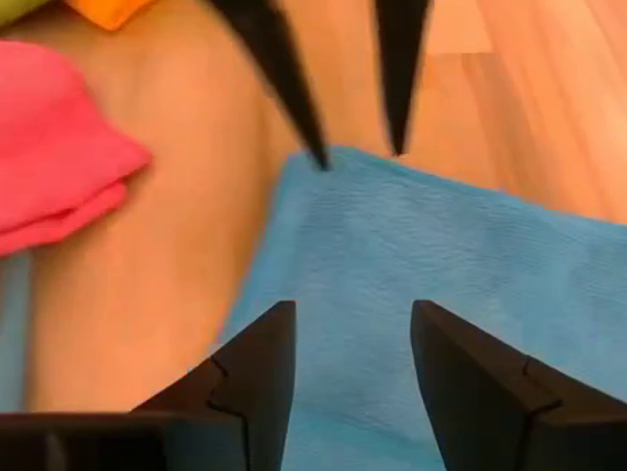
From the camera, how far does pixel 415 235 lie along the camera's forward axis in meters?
0.21

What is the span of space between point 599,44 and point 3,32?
35.5 centimetres

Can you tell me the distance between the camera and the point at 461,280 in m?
0.21

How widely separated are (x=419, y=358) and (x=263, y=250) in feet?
0.39

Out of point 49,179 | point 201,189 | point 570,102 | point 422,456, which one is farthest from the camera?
point 570,102

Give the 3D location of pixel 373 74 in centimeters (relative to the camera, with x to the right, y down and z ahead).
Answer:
(3.4, -9.1, 25.8)

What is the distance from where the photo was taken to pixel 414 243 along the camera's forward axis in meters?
0.21

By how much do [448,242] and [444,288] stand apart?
24 millimetres

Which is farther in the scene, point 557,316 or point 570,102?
point 570,102

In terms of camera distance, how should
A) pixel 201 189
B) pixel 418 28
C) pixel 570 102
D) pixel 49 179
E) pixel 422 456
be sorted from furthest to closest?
pixel 570 102 → pixel 201 189 → pixel 49 179 → pixel 422 456 → pixel 418 28

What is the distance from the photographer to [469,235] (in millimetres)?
216

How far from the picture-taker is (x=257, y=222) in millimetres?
217

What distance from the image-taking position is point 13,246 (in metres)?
0.18

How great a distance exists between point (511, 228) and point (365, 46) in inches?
5.34

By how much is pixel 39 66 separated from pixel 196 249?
11.6 cm

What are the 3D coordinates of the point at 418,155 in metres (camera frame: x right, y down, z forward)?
(0.054, -0.041, 0.235)

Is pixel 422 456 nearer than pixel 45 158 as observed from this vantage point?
Yes

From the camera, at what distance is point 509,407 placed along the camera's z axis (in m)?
0.06

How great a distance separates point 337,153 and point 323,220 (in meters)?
0.04

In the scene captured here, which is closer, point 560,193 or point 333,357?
point 333,357

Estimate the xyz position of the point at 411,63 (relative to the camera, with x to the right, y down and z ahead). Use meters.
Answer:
(0.031, -0.054, 0.142)

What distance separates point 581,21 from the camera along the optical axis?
11.13 inches

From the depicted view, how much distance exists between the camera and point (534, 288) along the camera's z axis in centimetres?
20.4
